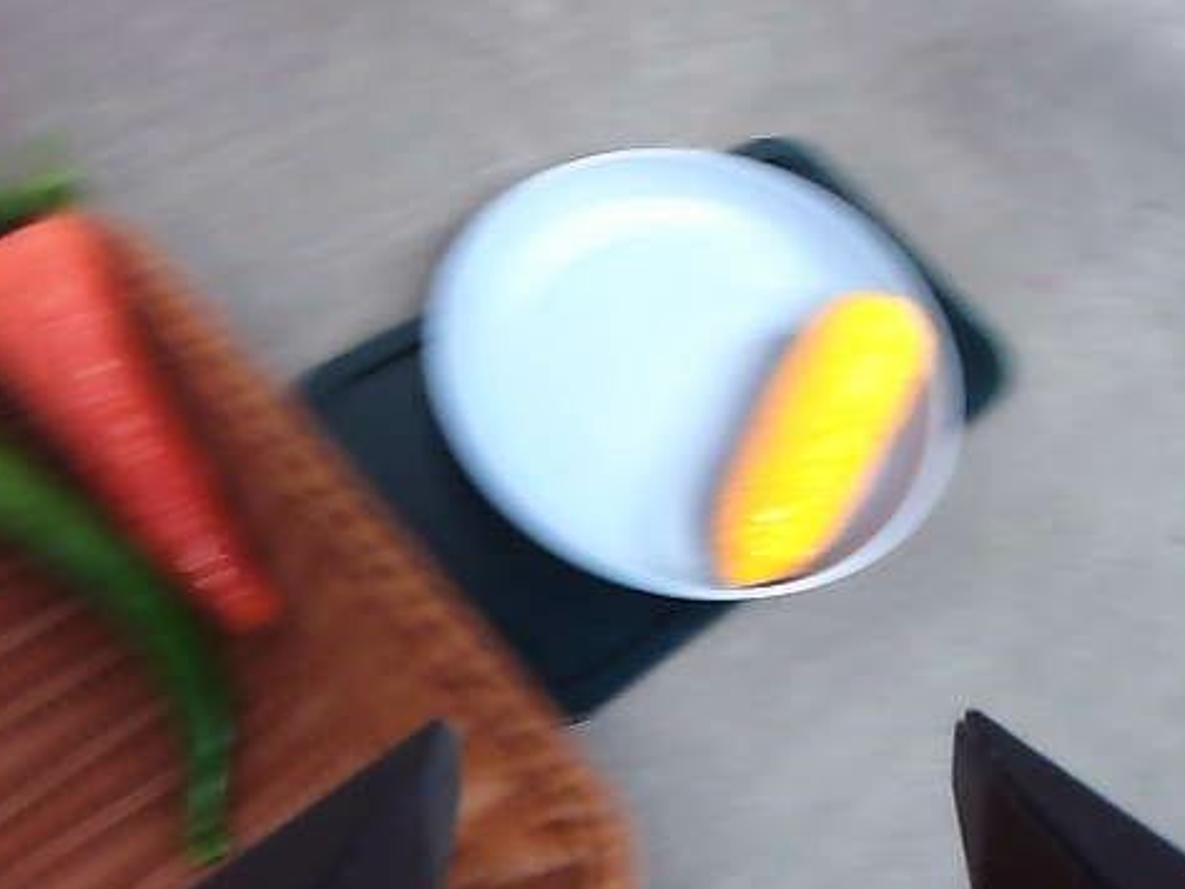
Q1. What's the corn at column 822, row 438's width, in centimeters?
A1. about 5.8 centimeters

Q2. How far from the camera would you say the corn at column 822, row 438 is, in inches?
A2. about 16.6 inches

